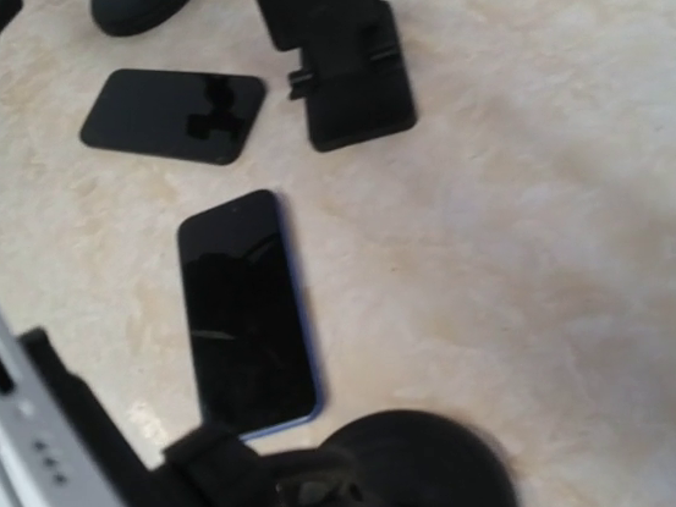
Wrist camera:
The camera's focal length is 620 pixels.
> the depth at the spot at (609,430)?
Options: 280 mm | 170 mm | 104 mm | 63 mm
280 mm
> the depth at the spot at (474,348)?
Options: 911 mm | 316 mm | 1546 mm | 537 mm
316 mm
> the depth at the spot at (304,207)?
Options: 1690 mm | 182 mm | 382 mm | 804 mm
382 mm
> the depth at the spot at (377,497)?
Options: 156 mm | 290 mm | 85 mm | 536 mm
290 mm
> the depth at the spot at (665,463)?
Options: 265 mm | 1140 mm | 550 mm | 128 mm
265 mm
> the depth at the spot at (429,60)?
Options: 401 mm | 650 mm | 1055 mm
401 mm
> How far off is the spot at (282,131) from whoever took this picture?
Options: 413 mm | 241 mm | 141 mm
413 mm
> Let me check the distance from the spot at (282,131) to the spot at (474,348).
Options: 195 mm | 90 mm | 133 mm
195 mm
